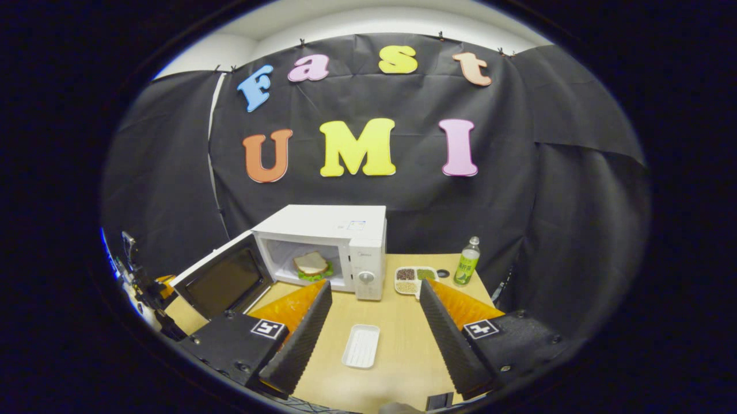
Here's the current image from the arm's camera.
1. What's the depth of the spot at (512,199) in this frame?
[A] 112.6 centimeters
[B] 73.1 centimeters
B
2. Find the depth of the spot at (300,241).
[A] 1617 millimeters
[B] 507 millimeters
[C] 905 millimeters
B
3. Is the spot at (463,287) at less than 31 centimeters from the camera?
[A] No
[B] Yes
A
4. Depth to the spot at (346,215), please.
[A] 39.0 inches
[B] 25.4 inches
B
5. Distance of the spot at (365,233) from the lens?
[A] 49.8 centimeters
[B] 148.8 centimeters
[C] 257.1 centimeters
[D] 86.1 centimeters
A
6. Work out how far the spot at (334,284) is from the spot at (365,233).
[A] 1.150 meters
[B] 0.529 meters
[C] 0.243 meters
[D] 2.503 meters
C
